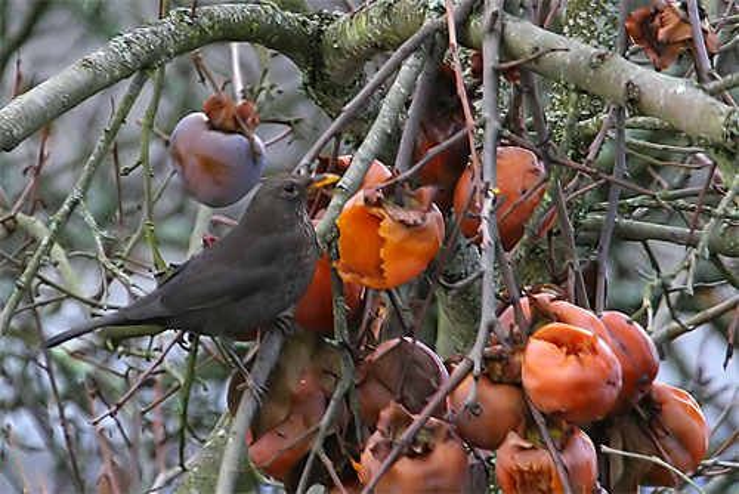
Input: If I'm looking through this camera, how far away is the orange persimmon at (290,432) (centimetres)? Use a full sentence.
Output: The camera's distance to the orange persimmon at (290,432) comes out to 116 centimeters.
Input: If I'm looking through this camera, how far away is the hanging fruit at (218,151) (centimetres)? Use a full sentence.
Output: The camera's distance to the hanging fruit at (218,151) comes out to 140 centimeters.
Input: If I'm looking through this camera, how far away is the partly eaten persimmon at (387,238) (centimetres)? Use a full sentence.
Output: The camera's distance to the partly eaten persimmon at (387,238) comes out to 109 centimeters.
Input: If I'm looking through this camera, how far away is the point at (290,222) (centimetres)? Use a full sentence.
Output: The camera's distance to the point at (290,222) comes out to 144 centimeters.
